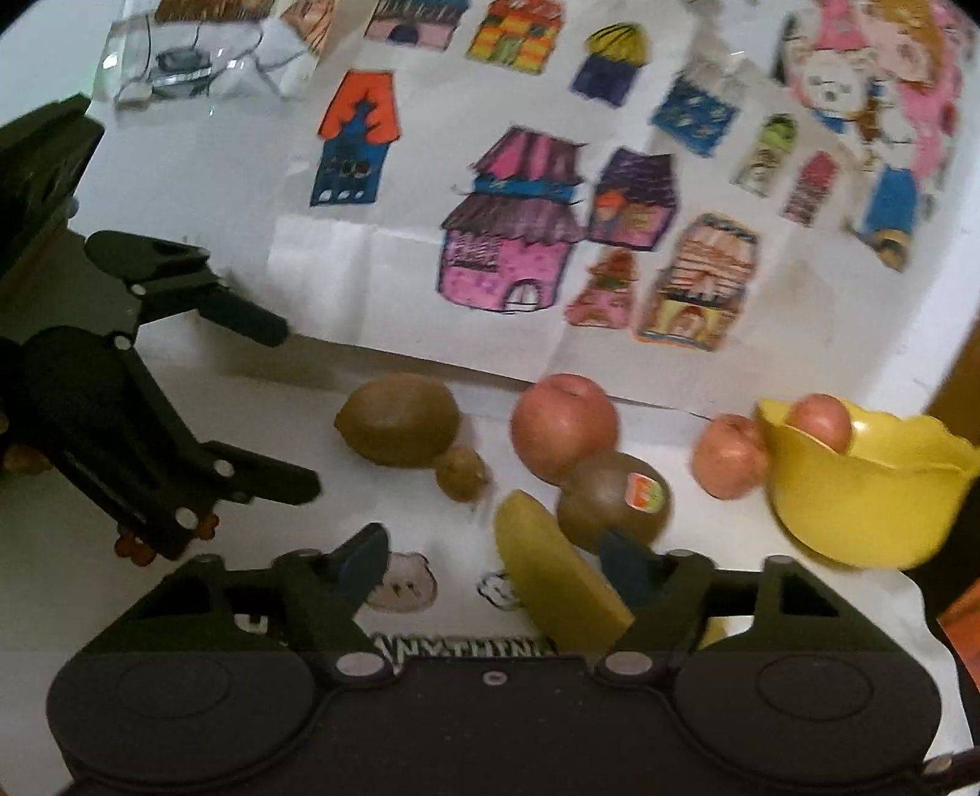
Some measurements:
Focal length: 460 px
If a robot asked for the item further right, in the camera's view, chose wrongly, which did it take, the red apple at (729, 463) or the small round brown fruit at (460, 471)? the small round brown fruit
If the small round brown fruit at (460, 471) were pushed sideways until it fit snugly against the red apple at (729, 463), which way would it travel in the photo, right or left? right
